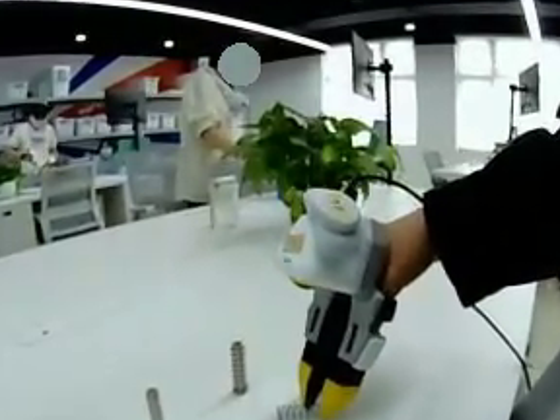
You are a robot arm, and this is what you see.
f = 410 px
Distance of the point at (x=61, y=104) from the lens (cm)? 495.3 cm
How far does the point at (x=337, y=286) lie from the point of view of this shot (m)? 0.305 m
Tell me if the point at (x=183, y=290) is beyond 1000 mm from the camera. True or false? False
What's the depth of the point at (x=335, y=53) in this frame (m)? 5.953 m
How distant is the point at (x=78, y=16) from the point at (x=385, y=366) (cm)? 566.3 cm
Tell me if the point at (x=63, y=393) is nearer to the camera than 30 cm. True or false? False
